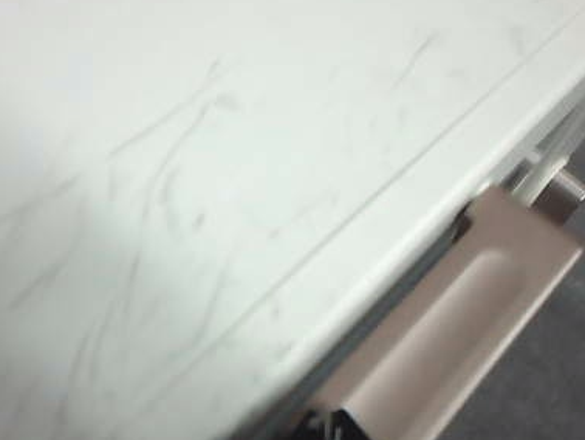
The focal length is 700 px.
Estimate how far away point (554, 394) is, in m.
0.357
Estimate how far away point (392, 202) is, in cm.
14.4
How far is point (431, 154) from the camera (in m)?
0.152
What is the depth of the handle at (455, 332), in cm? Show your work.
Actual span ≈ 2.2 cm
Edges: (409, 296), (494, 363)
Span in pixels = √((494 − 409)² + (363 − 296)²) = 108 px
Depth = focal length × actual span / span in pixels = 700 × 2.2 / 108 = 14.3 cm
